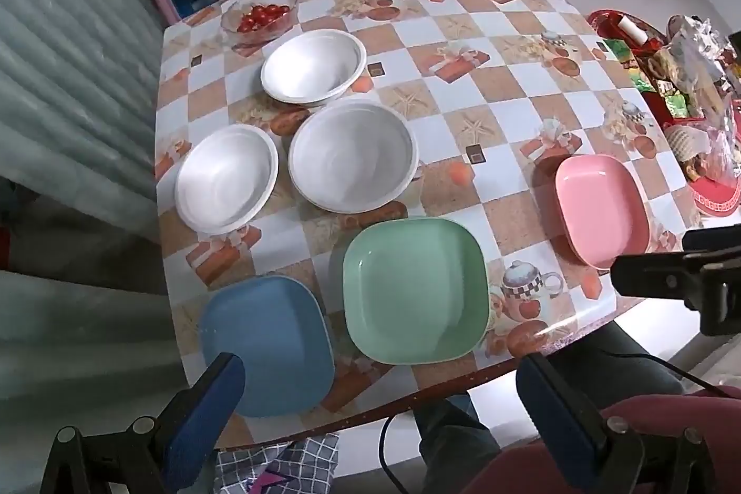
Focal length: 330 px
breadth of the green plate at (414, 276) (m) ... 0.144
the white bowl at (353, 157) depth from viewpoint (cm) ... 34.8
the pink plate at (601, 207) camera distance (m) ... 0.342
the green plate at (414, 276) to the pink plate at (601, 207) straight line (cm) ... 26.3
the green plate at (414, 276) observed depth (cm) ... 32.8
